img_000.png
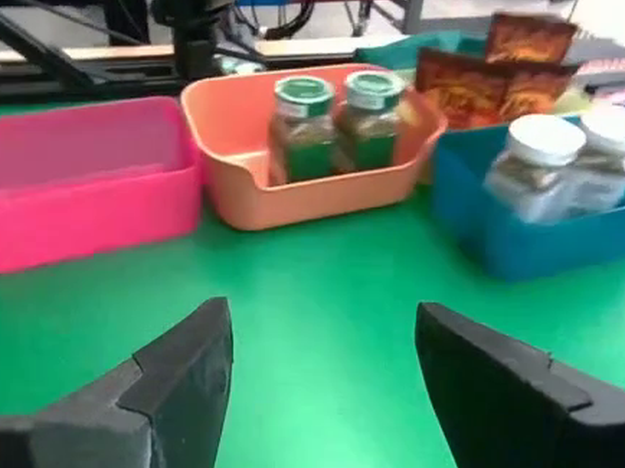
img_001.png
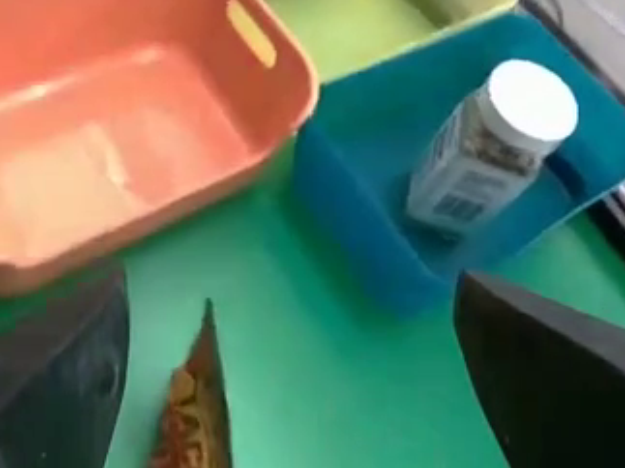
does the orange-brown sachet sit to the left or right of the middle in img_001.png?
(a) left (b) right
a
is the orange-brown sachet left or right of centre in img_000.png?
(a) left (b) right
b
